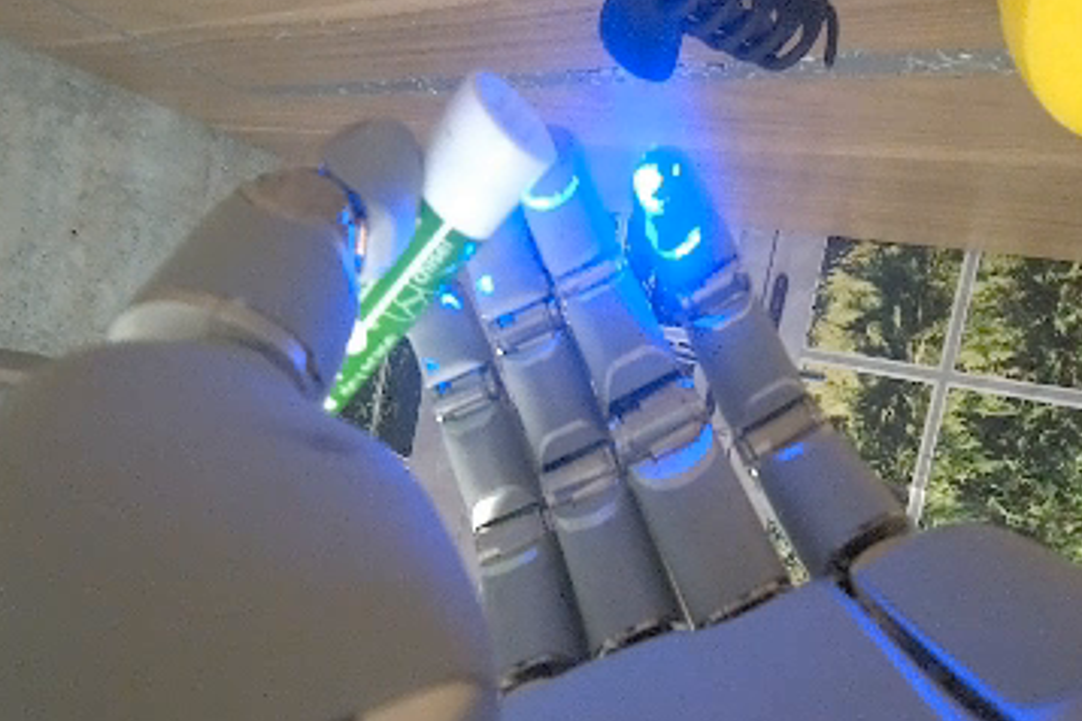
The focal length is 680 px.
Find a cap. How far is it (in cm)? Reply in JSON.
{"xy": [489, 159], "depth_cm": 11.8}
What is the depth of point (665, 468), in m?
0.119
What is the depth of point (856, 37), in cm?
28.5
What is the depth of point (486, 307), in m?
0.137
